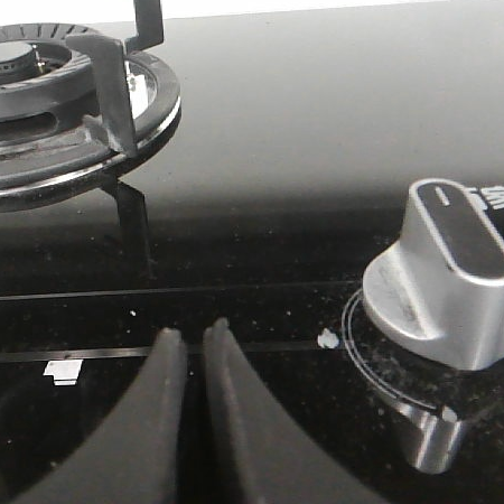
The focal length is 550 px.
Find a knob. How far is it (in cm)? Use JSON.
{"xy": [444, 294], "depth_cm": 13.0}
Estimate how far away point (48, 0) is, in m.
0.548
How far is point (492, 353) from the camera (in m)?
0.133
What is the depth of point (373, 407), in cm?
14.2
